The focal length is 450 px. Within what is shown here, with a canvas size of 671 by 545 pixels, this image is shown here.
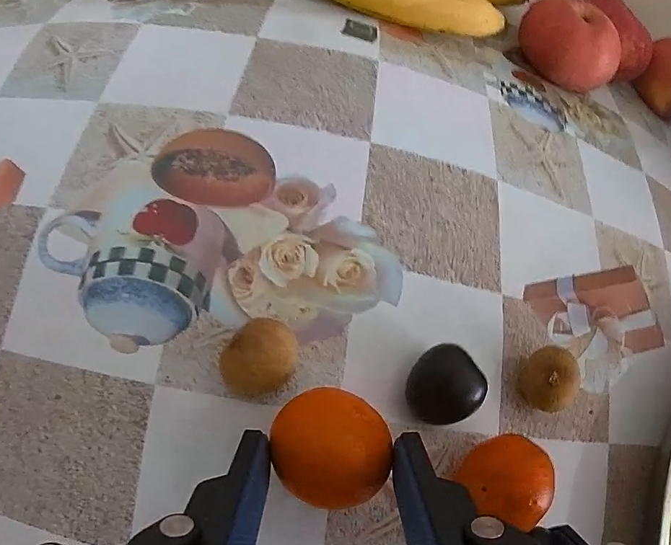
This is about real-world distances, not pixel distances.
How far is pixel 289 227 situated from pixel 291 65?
0.097 m

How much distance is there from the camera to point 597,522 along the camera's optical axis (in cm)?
15.2

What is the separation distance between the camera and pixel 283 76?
0.206 meters

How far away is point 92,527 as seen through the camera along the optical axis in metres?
0.114

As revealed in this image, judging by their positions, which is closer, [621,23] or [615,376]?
[615,376]

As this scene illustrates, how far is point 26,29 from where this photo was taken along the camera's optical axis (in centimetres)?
19.2

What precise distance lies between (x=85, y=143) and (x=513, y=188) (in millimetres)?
205

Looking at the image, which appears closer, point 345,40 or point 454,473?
point 454,473

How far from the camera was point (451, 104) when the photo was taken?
0.732 feet

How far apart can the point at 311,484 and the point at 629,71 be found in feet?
1.231

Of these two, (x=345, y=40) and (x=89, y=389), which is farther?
(x=345, y=40)

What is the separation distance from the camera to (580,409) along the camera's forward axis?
0.172 m

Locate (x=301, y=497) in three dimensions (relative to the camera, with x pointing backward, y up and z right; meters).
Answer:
(-0.115, -0.064, -0.010)

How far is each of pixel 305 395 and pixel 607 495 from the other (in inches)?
6.08

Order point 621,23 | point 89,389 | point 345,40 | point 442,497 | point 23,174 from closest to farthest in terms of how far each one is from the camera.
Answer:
point 442,497, point 89,389, point 23,174, point 345,40, point 621,23

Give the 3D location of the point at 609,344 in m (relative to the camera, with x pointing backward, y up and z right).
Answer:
(-0.189, -0.032, 0.137)

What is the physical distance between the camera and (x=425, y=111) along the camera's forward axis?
21.6cm

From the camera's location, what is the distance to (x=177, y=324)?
0.150 meters

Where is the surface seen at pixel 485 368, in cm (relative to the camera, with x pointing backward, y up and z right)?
(-16.9, -3.8, 6.1)

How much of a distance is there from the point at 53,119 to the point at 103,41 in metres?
0.059

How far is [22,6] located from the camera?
0.664 feet

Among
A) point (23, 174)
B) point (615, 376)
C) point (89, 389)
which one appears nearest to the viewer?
point (89, 389)
